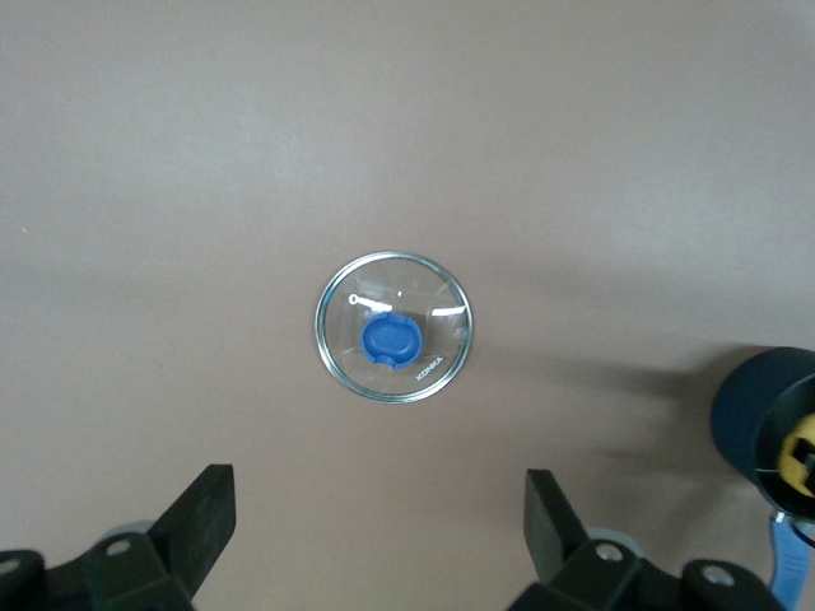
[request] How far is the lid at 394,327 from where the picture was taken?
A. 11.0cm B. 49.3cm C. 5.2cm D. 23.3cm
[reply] B
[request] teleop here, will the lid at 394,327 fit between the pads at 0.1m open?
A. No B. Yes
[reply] A
